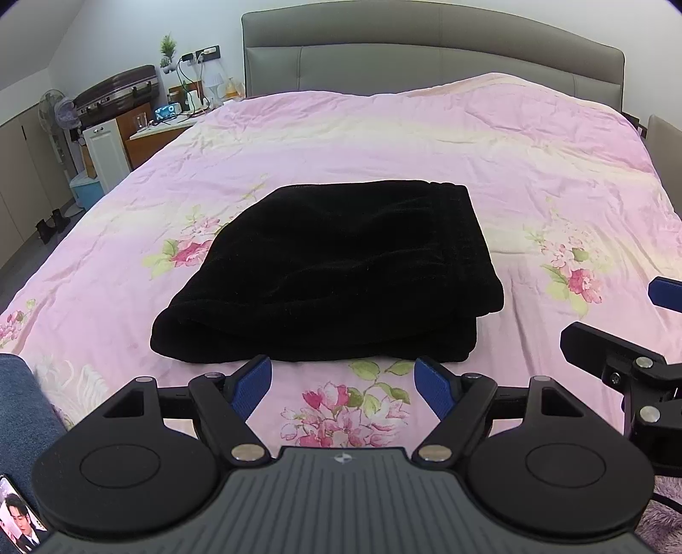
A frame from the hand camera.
What margin of depth does the spot at pixel <537, 178> have over the spot at pixel <391, 494>? (in centimeters) Round it. Just the number. -> 54
What margin of depth does the spot at pixel <177, 126> have over the spot at pixel <406, 491>? (in centimeters) Round it. Just the number. -> 147
What margin of depth does the spot at pixel <433, 344> have over the spot at pixel <186, 485>? (in centimeters) Round it. Just the number. -> 25
Tell me the distance from the viewpoint to the spot at pixel <81, 318>. (in centimeters) Round it. Just the number. -> 34
How far is the spot at pixel <186, 485> located from the spot at pixel <537, 178>? (in centimeters) Round it. Just the number. -> 76
